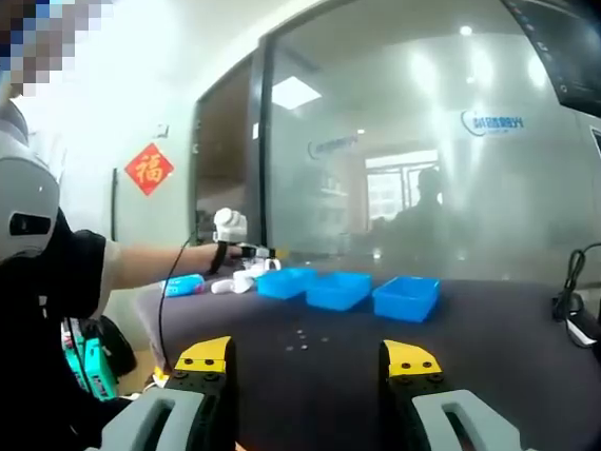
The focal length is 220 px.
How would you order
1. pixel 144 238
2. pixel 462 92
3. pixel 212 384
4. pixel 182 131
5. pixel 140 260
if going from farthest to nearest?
pixel 182 131 > pixel 144 238 > pixel 462 92 > pixel 140 260 > pixel 212 384

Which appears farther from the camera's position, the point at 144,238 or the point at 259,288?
the point at 144,238

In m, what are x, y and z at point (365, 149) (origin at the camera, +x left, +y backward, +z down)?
(-0.240, -0.782, -0.290)

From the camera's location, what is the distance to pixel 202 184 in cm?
172.9

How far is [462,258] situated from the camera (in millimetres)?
577

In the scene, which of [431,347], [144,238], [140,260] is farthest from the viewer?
[144,238]

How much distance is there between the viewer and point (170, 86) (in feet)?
5.066

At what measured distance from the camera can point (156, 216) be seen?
5.132 feet

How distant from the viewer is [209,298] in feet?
1.923

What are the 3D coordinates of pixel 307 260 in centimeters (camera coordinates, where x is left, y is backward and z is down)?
(-3.1, -100.8, 16.1)

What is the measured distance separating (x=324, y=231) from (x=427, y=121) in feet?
1.970

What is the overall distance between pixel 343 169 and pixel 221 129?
1.150 meters

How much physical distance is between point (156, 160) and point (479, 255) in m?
2.144

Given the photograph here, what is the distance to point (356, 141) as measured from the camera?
0.802 m

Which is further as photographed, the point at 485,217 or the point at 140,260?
the point at 485,217

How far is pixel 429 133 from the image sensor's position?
2.012 ft

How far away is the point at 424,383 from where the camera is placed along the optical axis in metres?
0.057

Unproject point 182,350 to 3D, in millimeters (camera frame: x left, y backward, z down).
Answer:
(205, -300, 209)

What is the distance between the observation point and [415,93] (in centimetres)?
61.6

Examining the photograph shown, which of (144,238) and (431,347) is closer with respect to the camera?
(431,347)

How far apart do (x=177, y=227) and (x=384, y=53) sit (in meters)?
1.857

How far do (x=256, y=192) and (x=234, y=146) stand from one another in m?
0.505

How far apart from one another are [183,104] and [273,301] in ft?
6.644
